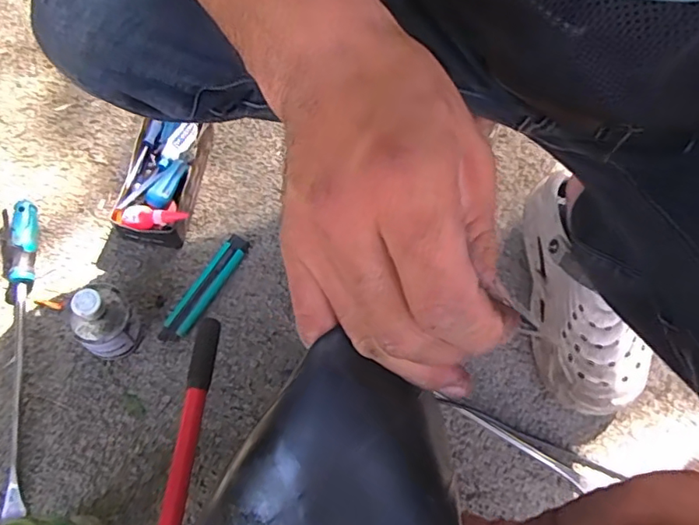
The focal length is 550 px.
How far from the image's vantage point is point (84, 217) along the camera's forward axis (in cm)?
66.1

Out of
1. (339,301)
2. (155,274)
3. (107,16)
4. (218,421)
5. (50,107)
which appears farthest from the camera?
(50,107)

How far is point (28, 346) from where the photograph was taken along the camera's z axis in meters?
0.581

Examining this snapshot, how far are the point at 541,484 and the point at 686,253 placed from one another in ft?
1.130

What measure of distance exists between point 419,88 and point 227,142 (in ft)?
1.891

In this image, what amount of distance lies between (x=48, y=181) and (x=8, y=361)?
0.237 meters

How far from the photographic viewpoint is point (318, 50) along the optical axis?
0.223 meters

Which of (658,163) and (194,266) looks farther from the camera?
(194,266)

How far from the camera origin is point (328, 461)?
20.6cm

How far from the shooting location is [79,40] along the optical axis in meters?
0.361

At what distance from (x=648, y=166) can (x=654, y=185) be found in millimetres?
14

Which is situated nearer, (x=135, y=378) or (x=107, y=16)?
(x=107, y=16)

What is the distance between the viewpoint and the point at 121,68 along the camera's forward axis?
0.381m

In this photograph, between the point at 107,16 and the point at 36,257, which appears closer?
the point at 107,16

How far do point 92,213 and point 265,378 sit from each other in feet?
1.001

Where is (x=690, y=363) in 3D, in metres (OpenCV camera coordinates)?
(0.257, 0.078, 0.449)

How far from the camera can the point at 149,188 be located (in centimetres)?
63.6

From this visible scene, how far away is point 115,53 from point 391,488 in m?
0.337

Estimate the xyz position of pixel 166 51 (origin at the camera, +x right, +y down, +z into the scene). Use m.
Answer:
(-0.130, -0.149, 0.380)

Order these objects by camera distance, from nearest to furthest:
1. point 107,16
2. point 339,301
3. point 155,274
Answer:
point 339,301 → point 107,16 → point 155,274

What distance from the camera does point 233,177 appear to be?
71.5 centimetres

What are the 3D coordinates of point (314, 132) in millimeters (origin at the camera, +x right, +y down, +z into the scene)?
(-14, -50, 210)

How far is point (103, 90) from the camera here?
1.286 feet
